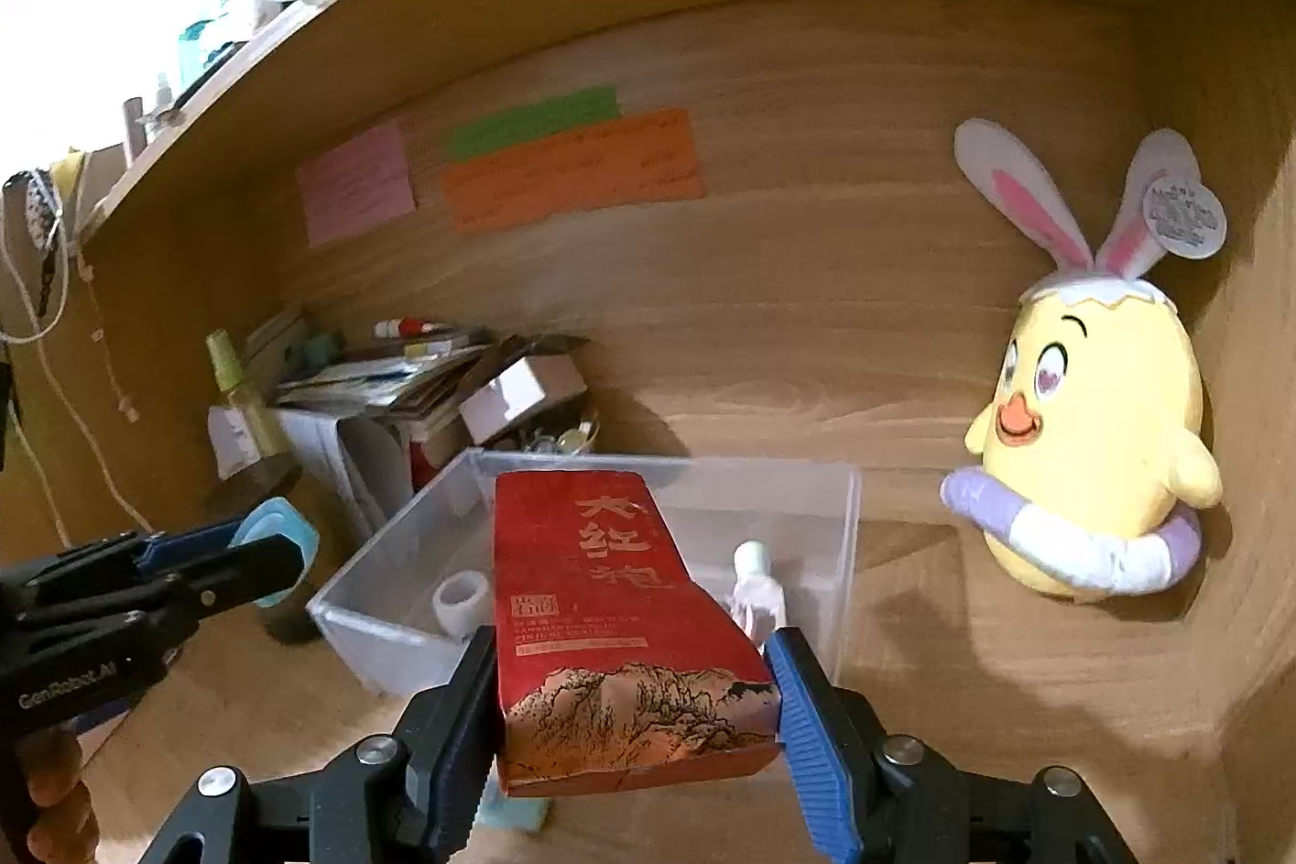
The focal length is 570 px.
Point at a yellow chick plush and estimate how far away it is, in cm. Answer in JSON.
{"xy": [1090, 449], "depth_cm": 19.8}
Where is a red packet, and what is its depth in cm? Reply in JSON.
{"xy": [626, 680], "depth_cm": 10.0}
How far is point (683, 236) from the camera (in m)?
0.358
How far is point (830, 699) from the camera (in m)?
0.089
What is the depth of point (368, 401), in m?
0.353
